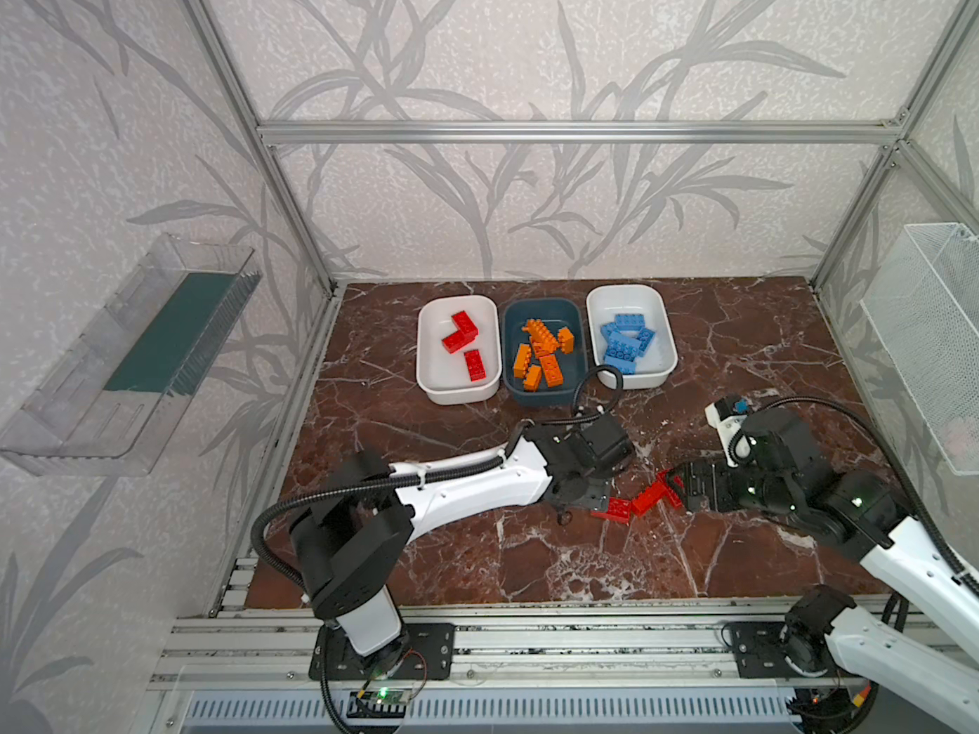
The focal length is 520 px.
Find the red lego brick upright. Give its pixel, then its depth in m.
(466, 333), 1.091 m
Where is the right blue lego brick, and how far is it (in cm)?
(609, 331), 110.7 cm
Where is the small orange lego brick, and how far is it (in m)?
(564, 339), 1.069 m
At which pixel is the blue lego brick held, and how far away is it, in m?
(624, 322), 1.132 m
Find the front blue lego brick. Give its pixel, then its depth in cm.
(645, 336), 109.1 cm
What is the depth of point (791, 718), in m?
0.707
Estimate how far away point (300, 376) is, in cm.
111.7
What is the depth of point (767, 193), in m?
1.096
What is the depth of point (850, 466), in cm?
93.8
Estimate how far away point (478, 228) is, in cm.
115.8
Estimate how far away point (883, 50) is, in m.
0.874
